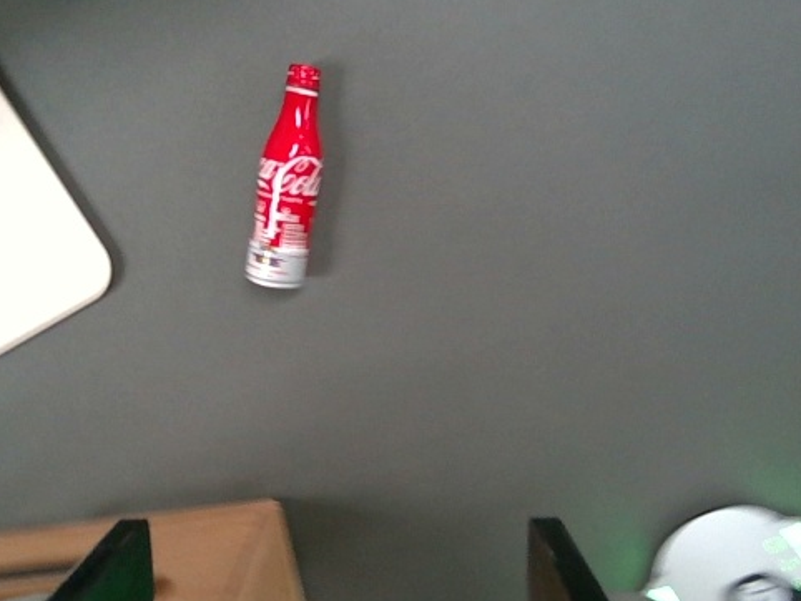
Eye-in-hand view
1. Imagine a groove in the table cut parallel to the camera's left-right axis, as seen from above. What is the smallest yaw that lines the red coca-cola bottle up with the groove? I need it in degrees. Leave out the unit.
79
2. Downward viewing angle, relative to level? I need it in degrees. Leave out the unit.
76
